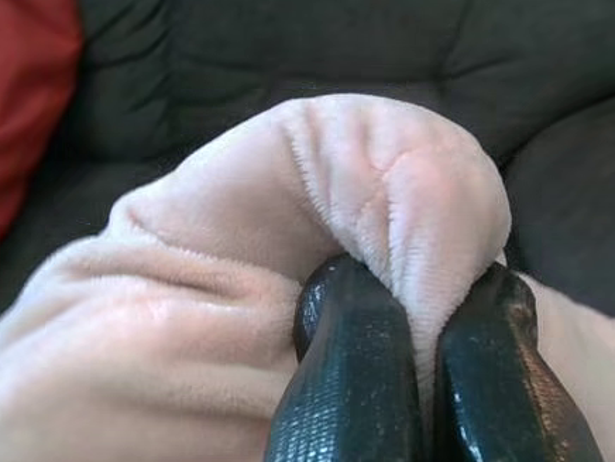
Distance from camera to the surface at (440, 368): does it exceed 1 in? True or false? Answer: true
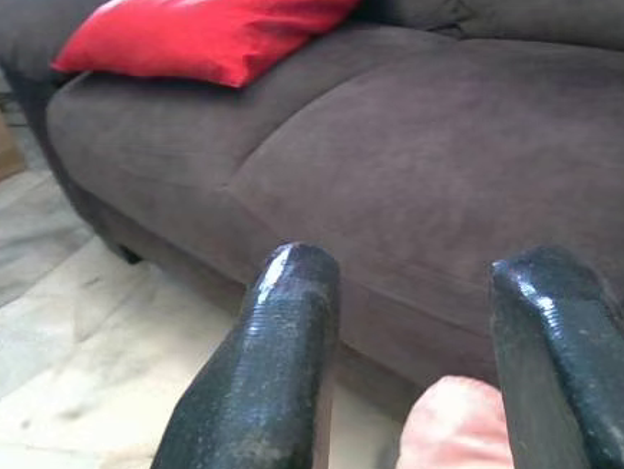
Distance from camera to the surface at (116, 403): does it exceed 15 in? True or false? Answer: true
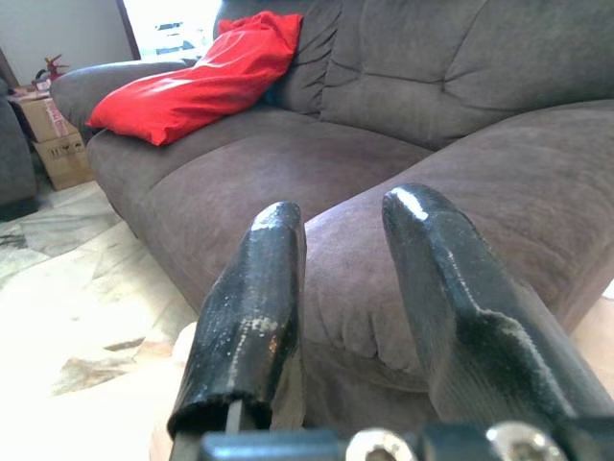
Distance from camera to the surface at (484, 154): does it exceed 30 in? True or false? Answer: false
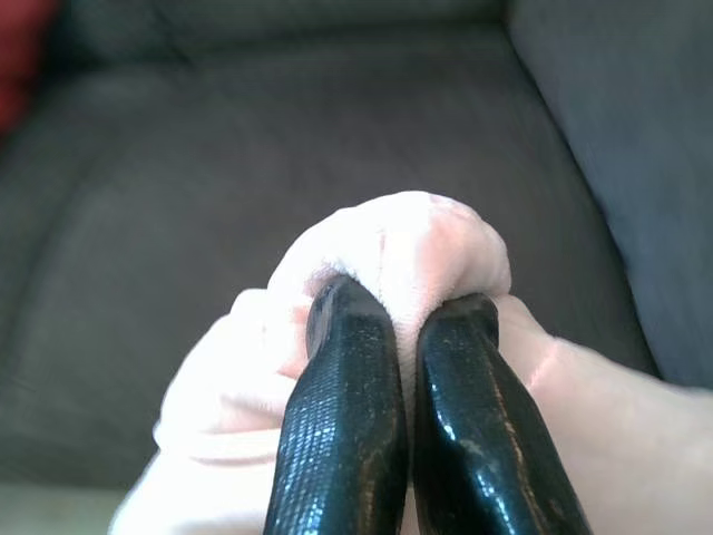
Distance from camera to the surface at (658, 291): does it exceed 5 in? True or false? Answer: true
